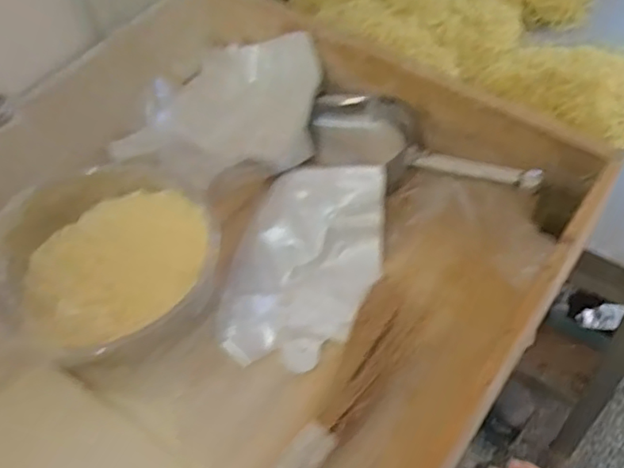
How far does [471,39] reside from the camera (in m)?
1.04

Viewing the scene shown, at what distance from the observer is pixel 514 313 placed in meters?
0.77

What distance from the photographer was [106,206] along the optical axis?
2.730ft

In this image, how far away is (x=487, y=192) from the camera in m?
0.75

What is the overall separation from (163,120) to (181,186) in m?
0.16

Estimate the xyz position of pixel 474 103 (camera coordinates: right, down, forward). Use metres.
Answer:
(0.214, -0.168, 0.809)

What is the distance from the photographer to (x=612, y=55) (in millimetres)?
1008

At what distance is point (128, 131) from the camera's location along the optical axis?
0.96 m

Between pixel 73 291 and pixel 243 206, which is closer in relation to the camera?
pixel 73 291

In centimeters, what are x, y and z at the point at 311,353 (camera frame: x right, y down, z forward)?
(0.2, 14.0, 71.6)

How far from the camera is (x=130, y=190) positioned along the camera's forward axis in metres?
0.84

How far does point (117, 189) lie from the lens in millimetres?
835

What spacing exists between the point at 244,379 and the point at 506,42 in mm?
713

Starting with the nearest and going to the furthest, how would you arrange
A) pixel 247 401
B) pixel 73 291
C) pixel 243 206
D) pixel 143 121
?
pixel 247 401 → pixel 73 291 → pixel 243 206 → pixel 143 121

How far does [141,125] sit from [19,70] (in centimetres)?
16.9

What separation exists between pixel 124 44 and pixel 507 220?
0.56 meters

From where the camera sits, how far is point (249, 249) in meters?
0.80

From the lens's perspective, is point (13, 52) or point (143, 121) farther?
point (143, 121)

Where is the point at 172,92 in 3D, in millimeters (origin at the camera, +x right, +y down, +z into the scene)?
(-185, -193, 982)

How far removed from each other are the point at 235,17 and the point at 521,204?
1.814ft

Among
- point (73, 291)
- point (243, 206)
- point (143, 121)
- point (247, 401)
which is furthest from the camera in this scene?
point (143, 121)

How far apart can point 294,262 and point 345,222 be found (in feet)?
0.26

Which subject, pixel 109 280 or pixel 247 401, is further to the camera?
pixel 109 280
